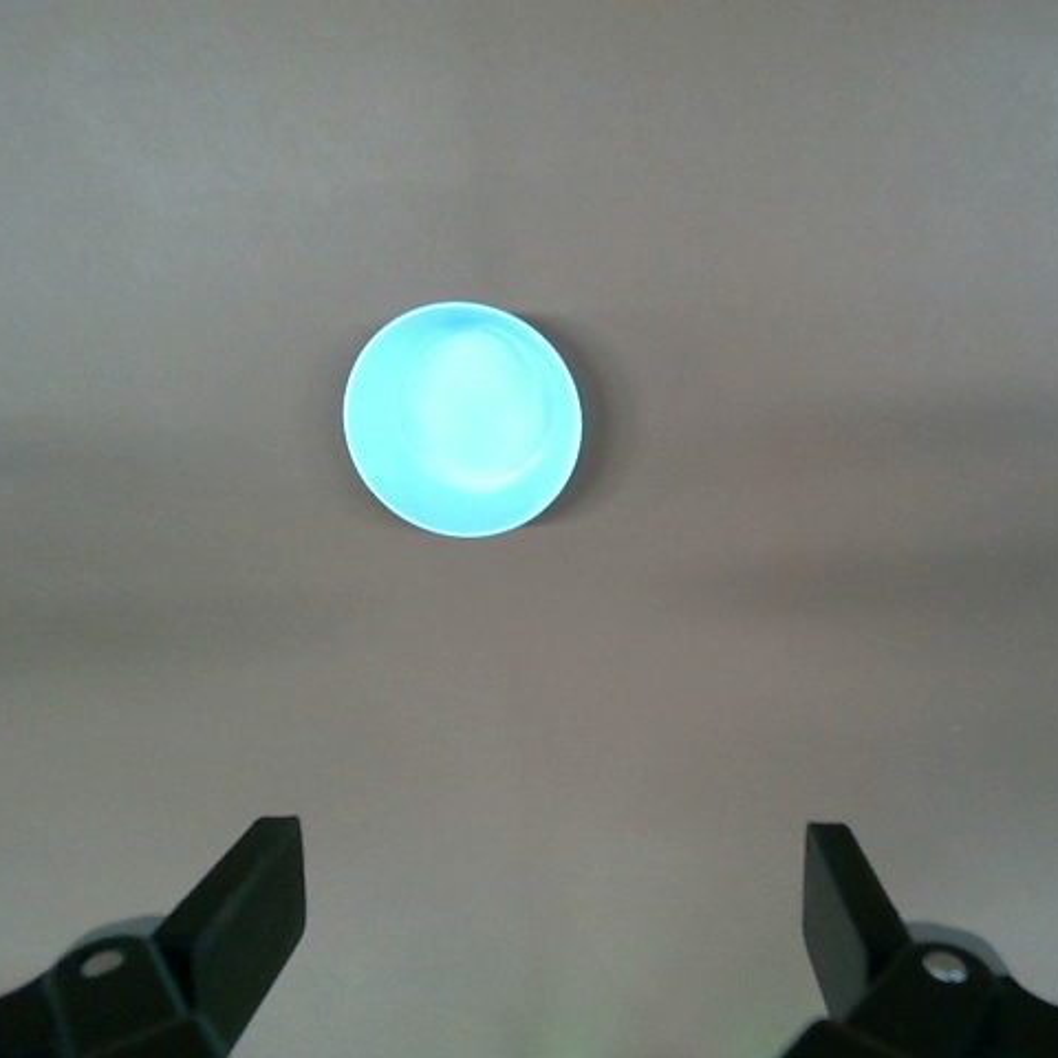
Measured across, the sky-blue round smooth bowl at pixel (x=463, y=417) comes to 0.122 metres.
